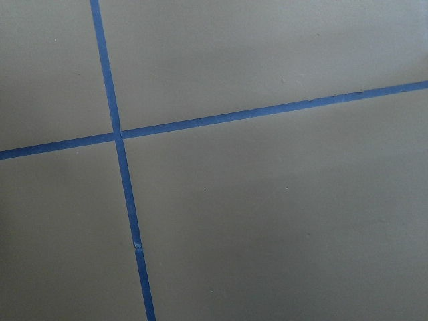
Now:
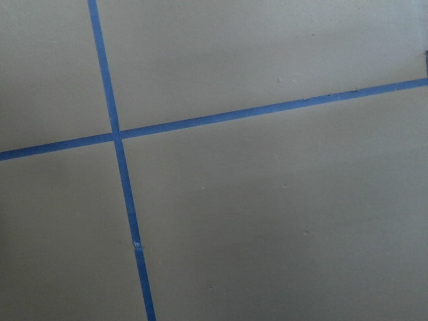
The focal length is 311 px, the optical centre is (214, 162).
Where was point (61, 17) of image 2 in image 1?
[63, 14]
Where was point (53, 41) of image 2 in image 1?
[54, 39]
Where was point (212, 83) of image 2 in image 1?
[215, 83]
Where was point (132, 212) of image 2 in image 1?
[133, 213]
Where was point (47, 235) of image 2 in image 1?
[47, 235]
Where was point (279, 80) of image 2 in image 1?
[283, 81]
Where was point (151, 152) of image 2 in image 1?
[152, 152]
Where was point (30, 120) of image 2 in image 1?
[30, 119]
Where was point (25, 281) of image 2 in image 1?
[24, 282]
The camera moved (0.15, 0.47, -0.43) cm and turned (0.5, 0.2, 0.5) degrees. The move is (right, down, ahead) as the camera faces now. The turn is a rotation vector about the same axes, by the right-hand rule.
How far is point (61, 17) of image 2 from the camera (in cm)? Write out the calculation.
Match in image 1: (63, 14)
Lens distortion: small
With the camera's turn undone = (63, 14) rotated by (-0.5, -0.2, -0.5) degrees = (61, 18)
Shift in y = 18 - 17 = 1 px, too small to triangulate
Depth by eye ≈ 37.0 cm
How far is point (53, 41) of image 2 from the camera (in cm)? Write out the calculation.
Match in image 1: (54, 39)
Lens distortion: small
With the camera's turn undone = (54, 39) rotated by (-0.5, -0.2, -0.5) degrees = (52, 43)
Shift in y = 43 - 41 = 2 px, too small to triangulate
Depth by eye ≈ 37.0 cm
